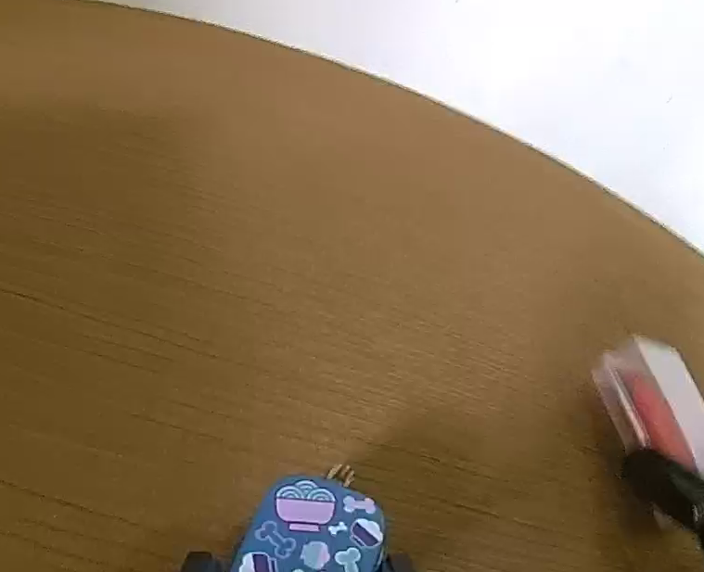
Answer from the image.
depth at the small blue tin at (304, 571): 9.7 centimetres
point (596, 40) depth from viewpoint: 41.5 centimetres
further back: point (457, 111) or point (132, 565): Point (457, 111)
